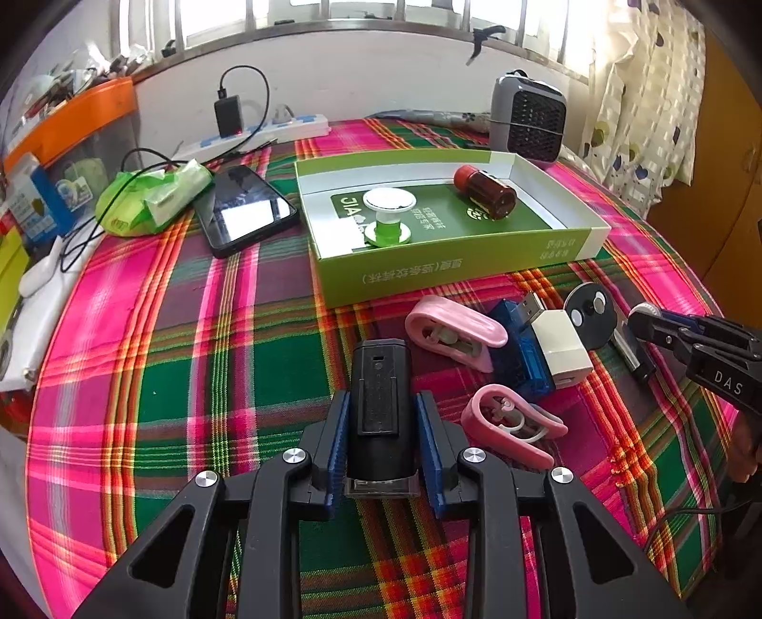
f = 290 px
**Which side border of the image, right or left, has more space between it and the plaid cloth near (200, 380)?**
Right

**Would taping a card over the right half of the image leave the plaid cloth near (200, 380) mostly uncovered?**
Yes

